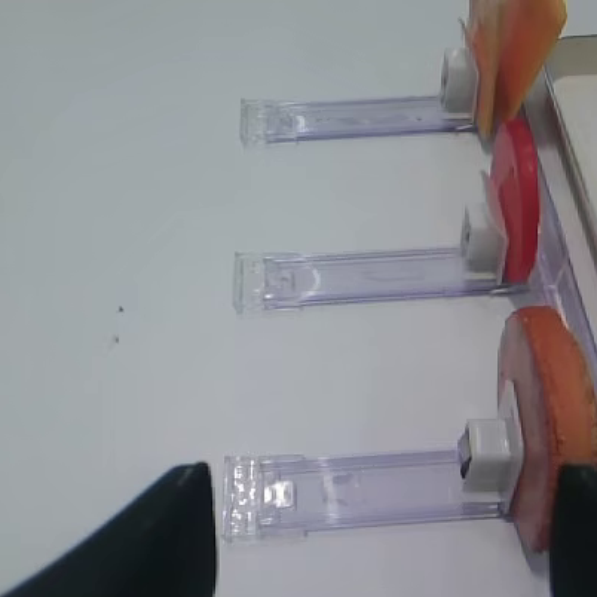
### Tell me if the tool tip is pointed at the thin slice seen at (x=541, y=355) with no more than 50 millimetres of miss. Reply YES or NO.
NO

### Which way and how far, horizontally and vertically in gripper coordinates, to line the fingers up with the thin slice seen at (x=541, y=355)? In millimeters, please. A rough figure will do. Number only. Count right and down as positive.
59, 36

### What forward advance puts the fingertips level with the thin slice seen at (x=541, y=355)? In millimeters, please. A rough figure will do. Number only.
136

